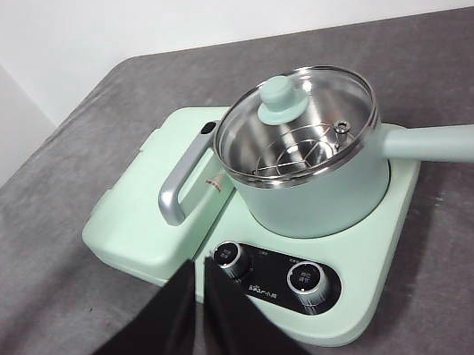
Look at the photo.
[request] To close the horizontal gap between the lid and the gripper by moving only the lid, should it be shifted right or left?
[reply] left
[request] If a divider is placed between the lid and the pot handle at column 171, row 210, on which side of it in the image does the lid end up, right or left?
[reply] right
